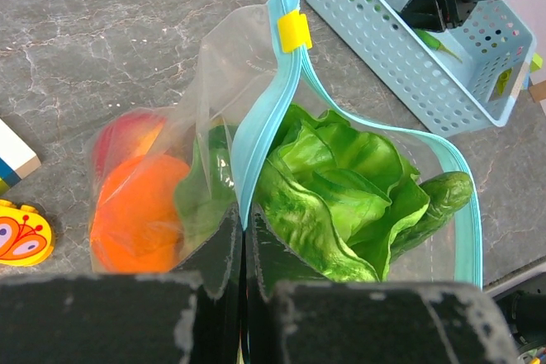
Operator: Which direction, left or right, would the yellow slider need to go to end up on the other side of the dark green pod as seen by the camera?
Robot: Right
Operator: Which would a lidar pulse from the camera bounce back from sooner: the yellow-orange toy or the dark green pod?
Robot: The dark green pod
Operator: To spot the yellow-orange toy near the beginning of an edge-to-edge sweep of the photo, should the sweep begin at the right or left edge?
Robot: Left
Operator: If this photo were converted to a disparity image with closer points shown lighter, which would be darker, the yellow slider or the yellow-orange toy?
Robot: The yellow-orange toy
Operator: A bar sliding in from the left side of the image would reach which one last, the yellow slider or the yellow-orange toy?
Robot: The yellow slider
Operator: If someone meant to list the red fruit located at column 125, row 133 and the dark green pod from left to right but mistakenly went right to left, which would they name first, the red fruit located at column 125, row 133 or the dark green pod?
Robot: The dark green pod
